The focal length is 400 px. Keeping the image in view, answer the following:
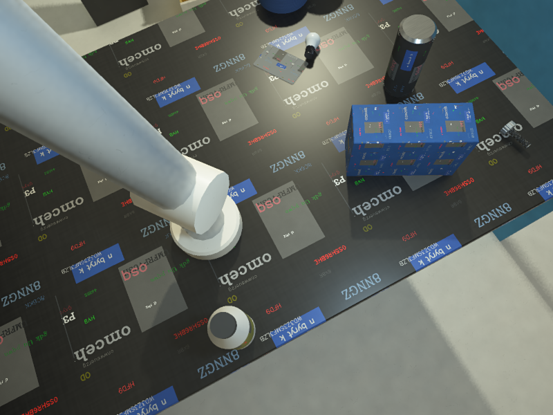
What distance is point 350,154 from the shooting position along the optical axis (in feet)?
1.94

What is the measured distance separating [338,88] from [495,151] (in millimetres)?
276

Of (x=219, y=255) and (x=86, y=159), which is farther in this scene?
(x=219, y=255)

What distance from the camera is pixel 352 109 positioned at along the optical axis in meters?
0.57

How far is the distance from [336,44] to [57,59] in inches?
23.85

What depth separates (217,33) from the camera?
2.508 feet

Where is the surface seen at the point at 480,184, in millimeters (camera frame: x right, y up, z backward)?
(317, 36, -628)

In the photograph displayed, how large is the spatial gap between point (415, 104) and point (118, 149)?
419 millimetres

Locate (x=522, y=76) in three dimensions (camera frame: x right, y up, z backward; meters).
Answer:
(0.419, 0.223, -0.689)

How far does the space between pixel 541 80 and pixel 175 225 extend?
2.944ft

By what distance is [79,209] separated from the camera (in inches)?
25.86

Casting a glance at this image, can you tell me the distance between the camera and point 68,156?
0.28 metres

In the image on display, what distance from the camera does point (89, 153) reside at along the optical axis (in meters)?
0.28

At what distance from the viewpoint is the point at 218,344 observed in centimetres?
49.1

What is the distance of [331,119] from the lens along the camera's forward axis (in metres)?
0.69

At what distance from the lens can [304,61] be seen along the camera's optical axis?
2.388 ft

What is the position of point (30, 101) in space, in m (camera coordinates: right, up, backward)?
(-0.131, 0.057, -0.216)

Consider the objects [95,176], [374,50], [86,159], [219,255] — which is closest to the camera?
[86,159]

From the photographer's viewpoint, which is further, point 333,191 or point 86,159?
point 333,191

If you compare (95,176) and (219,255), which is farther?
(95,176)

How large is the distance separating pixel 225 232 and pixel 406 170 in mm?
292

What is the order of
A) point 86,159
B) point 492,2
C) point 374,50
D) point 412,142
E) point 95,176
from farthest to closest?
point 492,2 → point 374,50 → point 95,176 → point 412,142 → point 86,159

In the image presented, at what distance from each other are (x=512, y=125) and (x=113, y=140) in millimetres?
602
